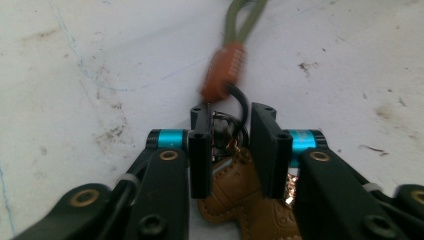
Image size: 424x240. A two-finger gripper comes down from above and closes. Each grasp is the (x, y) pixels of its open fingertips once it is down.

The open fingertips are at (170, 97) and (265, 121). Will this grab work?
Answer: No

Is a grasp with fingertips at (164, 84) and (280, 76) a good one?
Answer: Yes

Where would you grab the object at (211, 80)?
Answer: [[185, 76], [262, 77]]

